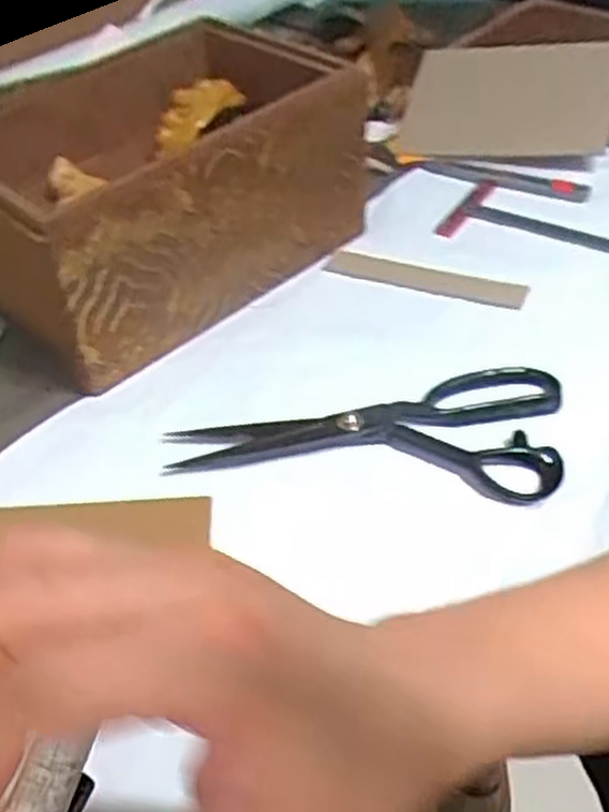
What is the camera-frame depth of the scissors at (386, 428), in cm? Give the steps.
Edge pixels: (165, 466), (563, 466)
Physical span across the view ≈ 24.2 cm
Span in pixels = 563 - 165 = 398 px
Focal length ≈ 800 px
Depth = focal length · physical span / span in pixels = 800 · 24.2 / 398 = 48.6 cm
